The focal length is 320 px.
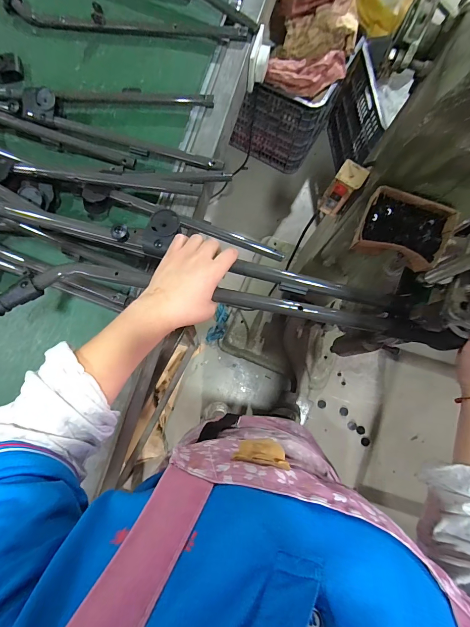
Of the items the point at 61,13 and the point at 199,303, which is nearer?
the point at 199,303

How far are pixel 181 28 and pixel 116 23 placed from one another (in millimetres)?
134

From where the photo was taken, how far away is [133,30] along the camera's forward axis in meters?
0.681

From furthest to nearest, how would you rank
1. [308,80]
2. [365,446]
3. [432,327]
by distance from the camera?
[365,446]
[308,80]
[432,327]

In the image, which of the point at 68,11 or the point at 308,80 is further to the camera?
the point at 308,80

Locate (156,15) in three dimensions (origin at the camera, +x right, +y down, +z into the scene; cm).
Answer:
(-16.9, -62.7, 69.2)

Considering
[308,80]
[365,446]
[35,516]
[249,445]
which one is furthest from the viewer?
[365,446]

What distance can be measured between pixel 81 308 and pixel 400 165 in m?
0.563

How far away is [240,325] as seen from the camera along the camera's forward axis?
1320 mm

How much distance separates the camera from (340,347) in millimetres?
556

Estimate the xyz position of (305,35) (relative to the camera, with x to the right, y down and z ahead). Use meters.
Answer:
(0.254, -1.025, 1.243)

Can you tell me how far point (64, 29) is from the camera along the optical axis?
67.7cm

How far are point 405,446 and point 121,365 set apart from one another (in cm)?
138.3

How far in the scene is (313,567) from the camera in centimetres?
18.8

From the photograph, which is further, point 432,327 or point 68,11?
point 68,11

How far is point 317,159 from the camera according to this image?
64.51 inches

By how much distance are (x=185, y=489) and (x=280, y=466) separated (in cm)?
9.0

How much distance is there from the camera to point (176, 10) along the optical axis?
0.698m

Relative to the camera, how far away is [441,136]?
0.442m

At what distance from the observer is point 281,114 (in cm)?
134.3

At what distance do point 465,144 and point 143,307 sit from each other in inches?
18.16

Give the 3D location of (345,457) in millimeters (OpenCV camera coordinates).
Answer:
(458, 611, 1334)

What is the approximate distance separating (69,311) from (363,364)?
123.8cm
